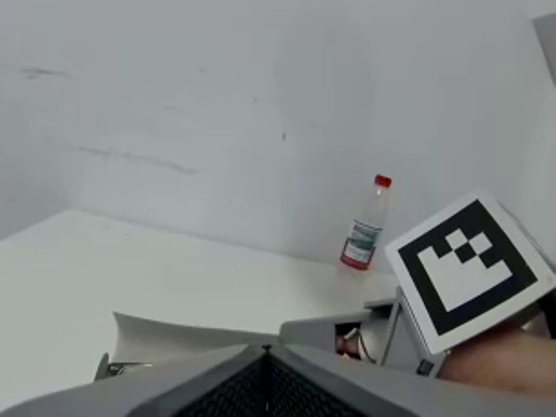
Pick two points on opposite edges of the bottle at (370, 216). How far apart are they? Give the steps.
Physical size ≈ 19.2 cm
Edges: (354, 266), (383, 177)
Size in pixels = √((383 − 354)² + (266 − 177)²) = 94 px
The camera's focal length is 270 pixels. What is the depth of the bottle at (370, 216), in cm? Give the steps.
Distance from the camera = focal length × physical size / size in pixels = 270 × 19.2 / 94 = 55.1 cm
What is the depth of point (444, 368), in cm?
10.2
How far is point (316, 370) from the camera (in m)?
0.082
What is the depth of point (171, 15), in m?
0.509
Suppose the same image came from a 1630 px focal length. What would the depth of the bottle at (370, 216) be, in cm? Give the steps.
Distance from the camera = focal length × physical size / size in pixels = 1630 × 19.2 / 94 = 332.9 cm
